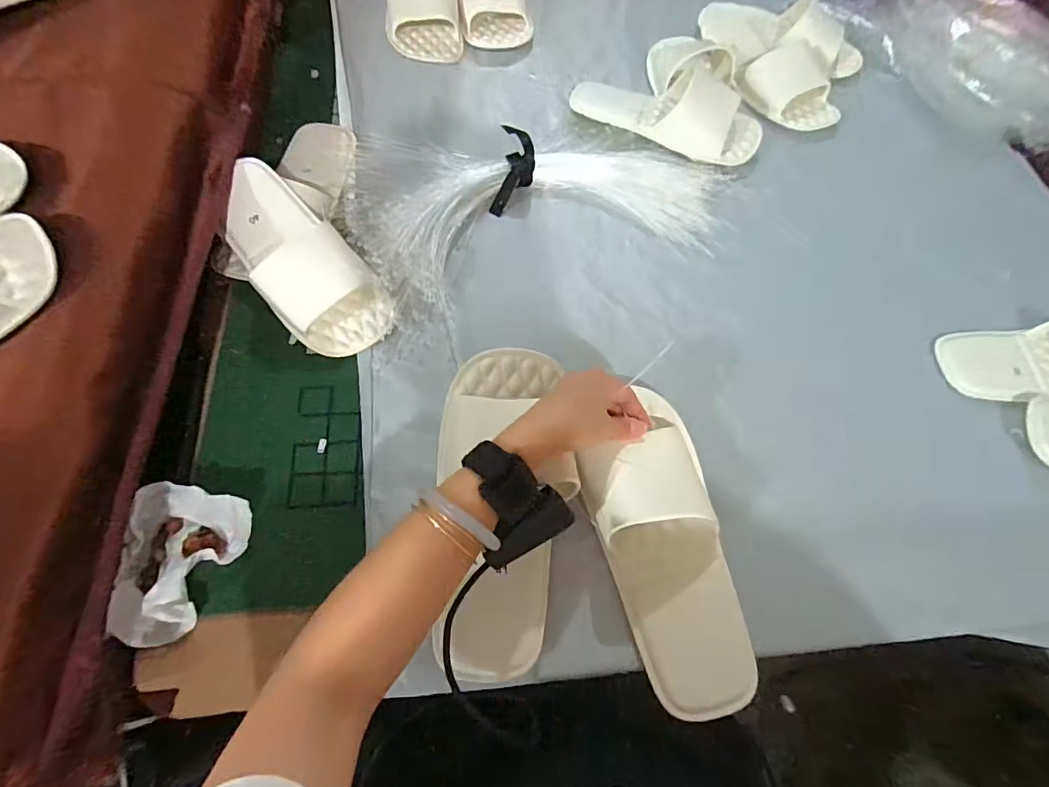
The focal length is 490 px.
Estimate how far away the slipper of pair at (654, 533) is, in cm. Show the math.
Edge pixels: (633, 387), (741, 710)
True size: about 28.0 cm
Apparent size = sqrt((741 - 633)^2 + (710 - 387)^2) = 341 px
Depth = focal length * true size / apparent size = 490 * 28.0 / 341 = 40.2 cm
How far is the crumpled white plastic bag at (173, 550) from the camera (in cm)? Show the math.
Edge pixels: (193, 485), (153, 648)
True size: about 13.3 cm
Apparent size = sqrt((193 - 153)^2 + (648 - 485)^2) = 168 px
Depth = focal length * true size / apparent size = 490 * 13.3 / 168 = 38.8 cm
